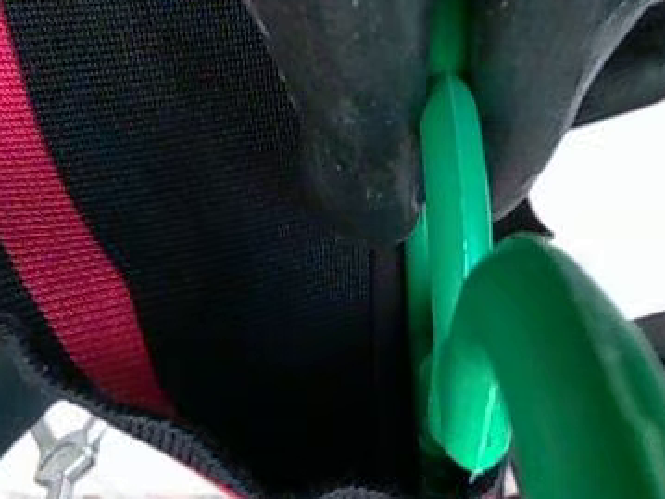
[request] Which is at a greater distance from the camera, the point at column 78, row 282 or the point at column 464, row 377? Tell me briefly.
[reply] The farther one is the point at column 78, row 282.
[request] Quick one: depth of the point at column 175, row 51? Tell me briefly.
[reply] I'd estimate 0.096 metres.
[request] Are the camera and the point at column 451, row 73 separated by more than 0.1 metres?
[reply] No.
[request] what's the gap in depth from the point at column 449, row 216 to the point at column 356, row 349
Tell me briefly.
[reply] Just about 0.047 metres.
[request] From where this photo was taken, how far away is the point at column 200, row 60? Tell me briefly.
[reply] It's roughly 0.096 metres from the lens.
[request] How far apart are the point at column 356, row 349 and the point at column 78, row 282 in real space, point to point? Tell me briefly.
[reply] Somewhere around 0.040 metres.
